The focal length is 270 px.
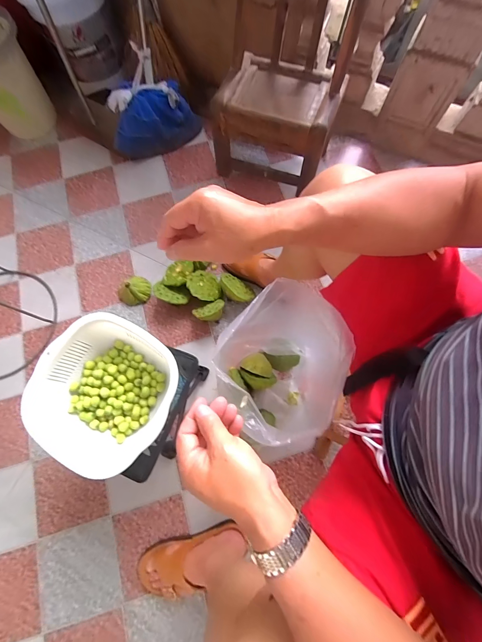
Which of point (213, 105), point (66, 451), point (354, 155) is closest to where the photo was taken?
point (66, 451)

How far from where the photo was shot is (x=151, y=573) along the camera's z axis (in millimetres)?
630

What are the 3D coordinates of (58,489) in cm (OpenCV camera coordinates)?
(-47.7, 44.0, 70.9)

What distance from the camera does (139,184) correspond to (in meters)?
0.988

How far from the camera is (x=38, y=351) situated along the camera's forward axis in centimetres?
81.2

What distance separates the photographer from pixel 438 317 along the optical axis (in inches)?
14.92

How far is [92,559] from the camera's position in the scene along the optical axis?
0.662 m

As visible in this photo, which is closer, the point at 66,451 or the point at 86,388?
the point at 66,451

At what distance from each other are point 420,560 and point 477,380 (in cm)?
23.2

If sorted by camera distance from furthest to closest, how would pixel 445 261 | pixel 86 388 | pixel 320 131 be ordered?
pixel 320 131
pixel 86 388
pixel 445 261

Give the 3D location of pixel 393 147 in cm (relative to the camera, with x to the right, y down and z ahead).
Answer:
(55.1, -62.9, 98.1)

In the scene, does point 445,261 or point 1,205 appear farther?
point 1,205

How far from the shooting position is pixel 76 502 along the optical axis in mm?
698

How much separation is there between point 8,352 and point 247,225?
897 mm

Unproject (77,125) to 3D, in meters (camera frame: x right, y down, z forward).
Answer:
(-0.628, -0.750, 1.042)

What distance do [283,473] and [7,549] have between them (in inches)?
27.76

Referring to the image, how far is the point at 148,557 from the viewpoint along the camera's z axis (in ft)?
2.122

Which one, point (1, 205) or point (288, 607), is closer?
point (288, 607)

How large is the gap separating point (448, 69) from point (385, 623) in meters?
1.179

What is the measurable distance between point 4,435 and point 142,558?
499 mm

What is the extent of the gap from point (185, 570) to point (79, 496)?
1.083ft

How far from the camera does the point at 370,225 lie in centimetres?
30.4

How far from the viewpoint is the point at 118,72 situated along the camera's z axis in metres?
1.093
